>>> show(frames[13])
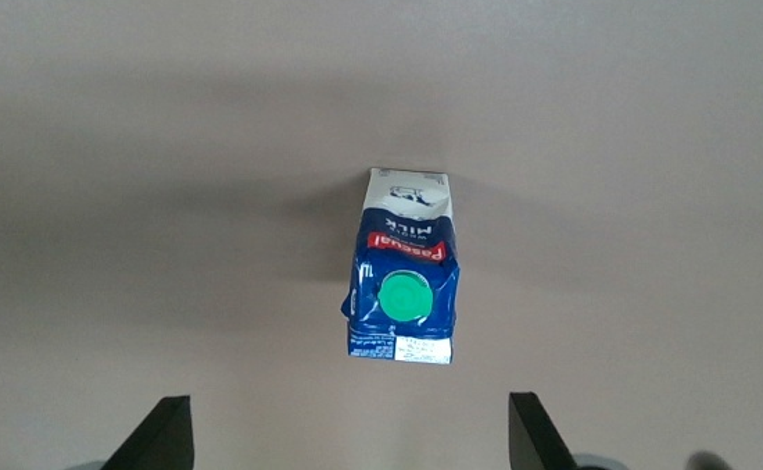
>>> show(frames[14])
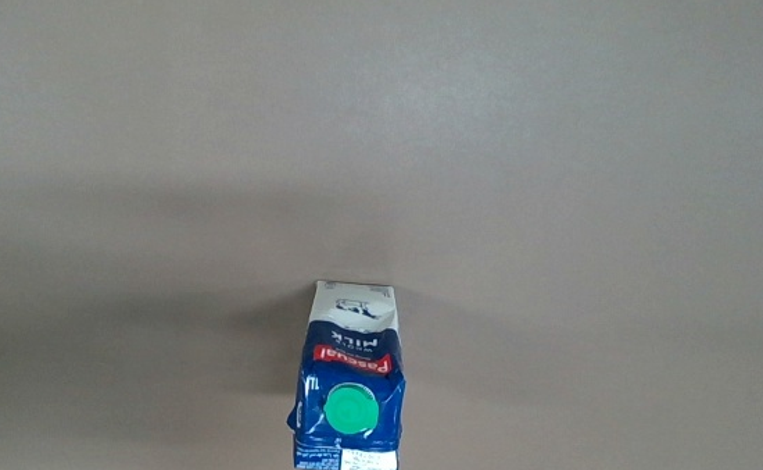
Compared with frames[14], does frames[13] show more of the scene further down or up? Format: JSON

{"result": "down"}

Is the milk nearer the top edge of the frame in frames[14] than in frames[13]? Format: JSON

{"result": "no"}

